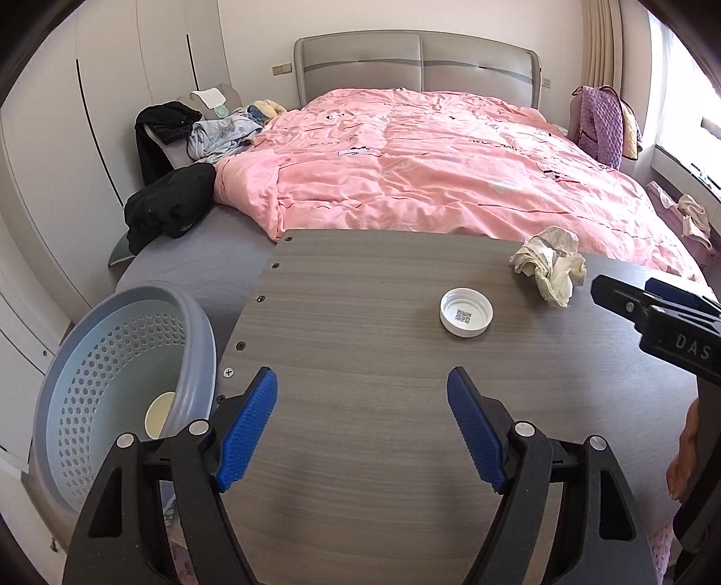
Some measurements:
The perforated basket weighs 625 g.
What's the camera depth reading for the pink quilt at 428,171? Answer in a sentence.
Measured from the camera, the pink quilt at 428,171 is 0.547 m away.
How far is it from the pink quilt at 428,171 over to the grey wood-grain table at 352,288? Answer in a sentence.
The vector from the pink quilt at 428,171 to the grey wood-grain table at 352,288 has a length of 0.454 m.
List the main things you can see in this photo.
There is a bed with a quilt, a table with a round cap and a crumpled tissue on it, a perforated basket, some clothes, a bag and parts of grippers.
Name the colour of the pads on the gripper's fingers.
Blue.
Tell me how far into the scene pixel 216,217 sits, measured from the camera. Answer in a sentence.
The picture puts pixel 216,217 at a depth of 0.613 m.
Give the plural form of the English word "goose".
The plural of "goose" is "geese".
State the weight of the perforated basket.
The perforated basket weighs 625 g.
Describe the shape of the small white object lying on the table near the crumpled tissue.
Round, like a shallow disc.
